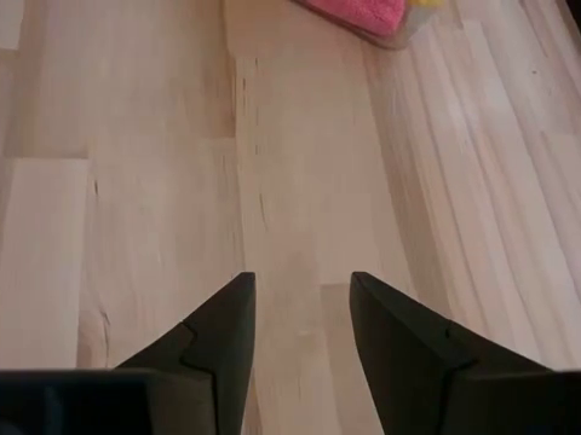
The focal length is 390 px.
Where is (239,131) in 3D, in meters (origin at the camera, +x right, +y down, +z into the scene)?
(-0.036, -0.060, 0.272)

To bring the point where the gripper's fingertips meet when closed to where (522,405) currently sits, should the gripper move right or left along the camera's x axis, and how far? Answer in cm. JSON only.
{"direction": "right", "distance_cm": 2.2}

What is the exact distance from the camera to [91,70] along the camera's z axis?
25.5cm

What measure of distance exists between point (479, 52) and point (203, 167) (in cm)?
29.1

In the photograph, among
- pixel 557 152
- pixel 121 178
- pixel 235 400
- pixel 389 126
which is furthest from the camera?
pixel 557 152

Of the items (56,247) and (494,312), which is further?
(494,312)

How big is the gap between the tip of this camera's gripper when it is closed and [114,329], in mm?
145

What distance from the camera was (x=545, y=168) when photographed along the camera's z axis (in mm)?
348

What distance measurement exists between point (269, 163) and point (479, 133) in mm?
191

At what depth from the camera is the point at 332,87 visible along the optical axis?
310 millimetres

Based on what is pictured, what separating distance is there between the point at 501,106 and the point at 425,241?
16.5 cm

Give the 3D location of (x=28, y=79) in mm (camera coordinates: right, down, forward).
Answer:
(-167, -88, 241)

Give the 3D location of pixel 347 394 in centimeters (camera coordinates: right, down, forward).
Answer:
(3.3, 10.4, 23.1)

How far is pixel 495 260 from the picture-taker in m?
0.298

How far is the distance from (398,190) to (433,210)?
3.1 cm

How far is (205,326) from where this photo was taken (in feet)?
0.234

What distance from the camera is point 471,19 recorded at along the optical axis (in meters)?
0.391

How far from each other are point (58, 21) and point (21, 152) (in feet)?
0.341

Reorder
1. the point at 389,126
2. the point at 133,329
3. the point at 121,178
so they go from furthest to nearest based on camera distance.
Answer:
1. the point at 389,126
2. the point at 121,178
3. the point at 133,329

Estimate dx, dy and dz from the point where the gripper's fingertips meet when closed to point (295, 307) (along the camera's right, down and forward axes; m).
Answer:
(-0.002, 0.036, 0.131)

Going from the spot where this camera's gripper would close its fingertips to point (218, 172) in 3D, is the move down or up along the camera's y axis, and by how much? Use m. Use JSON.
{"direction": "up", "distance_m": 0.049}

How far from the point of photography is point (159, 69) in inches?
10.66

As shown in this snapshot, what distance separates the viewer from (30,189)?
219mm

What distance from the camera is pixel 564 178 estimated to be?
0.351 meters

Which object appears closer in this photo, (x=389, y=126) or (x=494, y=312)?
(x=494, y=312)

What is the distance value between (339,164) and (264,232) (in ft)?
0.258
